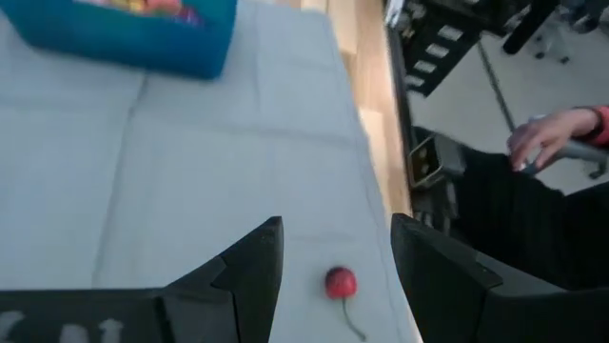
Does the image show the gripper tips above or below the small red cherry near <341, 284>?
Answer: above
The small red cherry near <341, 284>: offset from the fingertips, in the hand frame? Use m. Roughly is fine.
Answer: right: 0.02 m, down: 0.11 m and forward: 0.10 m
